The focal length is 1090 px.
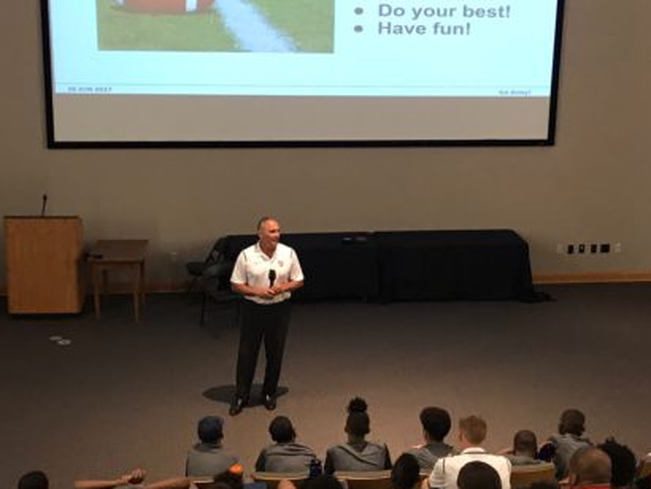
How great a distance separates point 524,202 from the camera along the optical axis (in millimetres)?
11904

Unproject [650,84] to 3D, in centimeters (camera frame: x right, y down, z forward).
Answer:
(350, -172, 1178)

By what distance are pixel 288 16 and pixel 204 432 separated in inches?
240

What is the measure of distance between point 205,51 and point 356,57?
154 centimetres

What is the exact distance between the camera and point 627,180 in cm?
1200

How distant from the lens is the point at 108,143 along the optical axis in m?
11.2

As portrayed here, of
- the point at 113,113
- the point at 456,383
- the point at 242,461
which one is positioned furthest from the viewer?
the point at 113,113

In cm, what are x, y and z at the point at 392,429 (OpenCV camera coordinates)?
(50, 138, 808)

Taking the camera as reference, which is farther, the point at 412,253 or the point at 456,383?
the point at 412,253

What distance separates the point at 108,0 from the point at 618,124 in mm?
5515

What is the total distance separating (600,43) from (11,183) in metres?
6.32

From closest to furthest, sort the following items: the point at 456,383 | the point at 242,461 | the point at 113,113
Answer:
the point at 242,461
the point at 456,383
the point at 113,113

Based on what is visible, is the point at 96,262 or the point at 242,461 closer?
the point at 242,461

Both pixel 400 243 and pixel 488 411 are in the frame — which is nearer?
pixel 488 411

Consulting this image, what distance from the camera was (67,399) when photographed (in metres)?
8.58

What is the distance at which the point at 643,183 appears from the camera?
12.0m

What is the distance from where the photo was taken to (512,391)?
28.9 ft

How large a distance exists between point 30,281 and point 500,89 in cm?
520

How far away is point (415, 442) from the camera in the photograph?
7.91 m

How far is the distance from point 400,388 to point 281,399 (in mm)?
991

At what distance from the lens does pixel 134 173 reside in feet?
37.0

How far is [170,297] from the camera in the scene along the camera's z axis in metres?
11.3

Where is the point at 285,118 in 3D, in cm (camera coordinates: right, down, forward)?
(-42, -131, 1134)
